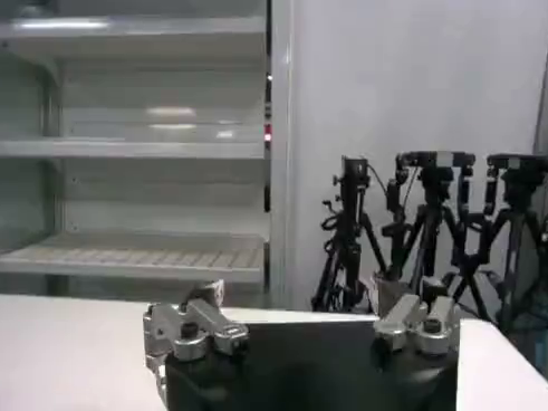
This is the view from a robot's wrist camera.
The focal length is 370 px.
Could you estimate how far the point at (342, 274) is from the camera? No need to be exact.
1.2 meters

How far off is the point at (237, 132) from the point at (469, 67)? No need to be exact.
1.0 meters

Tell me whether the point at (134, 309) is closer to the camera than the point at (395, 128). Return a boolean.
true

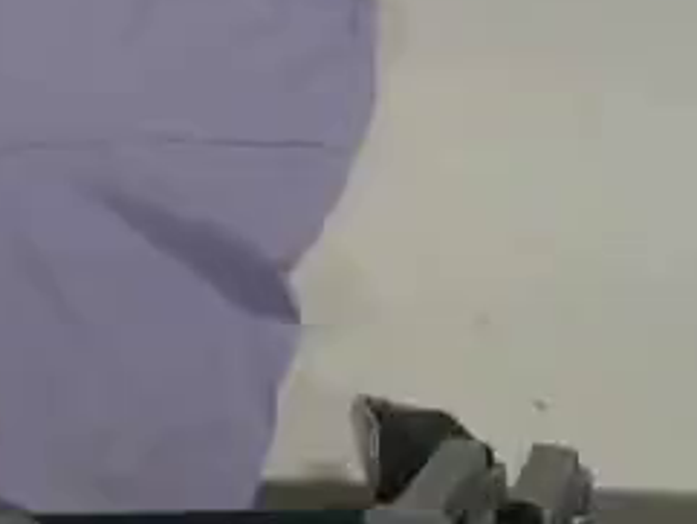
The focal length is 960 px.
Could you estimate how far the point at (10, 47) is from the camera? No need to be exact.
0.4 meters

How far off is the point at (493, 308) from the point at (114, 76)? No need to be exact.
0.2 meters

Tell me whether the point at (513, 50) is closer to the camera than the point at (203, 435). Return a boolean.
false

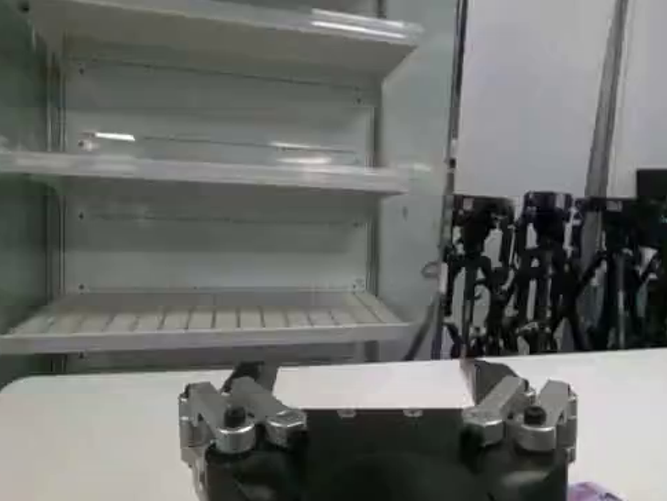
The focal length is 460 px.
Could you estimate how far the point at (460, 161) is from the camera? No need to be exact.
1.7 meters

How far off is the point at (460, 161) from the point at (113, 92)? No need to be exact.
1.2 meters

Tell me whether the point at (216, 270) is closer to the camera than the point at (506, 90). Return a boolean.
true

